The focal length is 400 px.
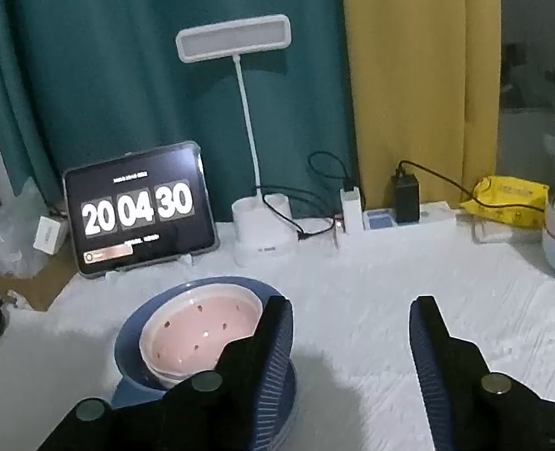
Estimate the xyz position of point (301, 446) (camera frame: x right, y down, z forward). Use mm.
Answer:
(14, 204, 329)

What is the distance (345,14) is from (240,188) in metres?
0.327

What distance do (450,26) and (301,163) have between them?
317mm

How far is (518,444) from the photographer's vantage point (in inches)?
2.16

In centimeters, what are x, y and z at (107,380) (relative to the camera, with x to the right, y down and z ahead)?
(-21.3, 18.7, 43.4)

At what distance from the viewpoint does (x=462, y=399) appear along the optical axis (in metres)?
0.073

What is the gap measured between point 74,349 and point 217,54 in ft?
1.457

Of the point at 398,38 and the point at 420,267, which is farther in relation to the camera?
the point at 420,267

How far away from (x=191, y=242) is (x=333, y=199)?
249mm

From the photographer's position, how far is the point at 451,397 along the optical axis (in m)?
0.074

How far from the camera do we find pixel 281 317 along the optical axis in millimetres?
115

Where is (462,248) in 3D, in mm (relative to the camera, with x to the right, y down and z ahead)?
(268, 37, 540)

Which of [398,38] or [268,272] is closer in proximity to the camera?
[398,38]

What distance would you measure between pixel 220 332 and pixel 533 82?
81.8cm

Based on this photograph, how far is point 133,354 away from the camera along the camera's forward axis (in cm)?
35.1

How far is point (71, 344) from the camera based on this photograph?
1.622ft

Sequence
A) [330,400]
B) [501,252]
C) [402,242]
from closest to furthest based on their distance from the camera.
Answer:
1. [330,400]
2. [501,252]
3. [402,242]

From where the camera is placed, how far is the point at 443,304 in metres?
0.454

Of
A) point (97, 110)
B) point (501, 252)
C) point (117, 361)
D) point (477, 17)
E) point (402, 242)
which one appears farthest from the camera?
point (97, 110)

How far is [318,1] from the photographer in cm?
52.5

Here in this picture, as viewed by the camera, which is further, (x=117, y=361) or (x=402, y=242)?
(x=402, y=242)

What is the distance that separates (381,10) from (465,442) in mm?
523

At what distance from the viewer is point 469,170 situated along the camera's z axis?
0.583m
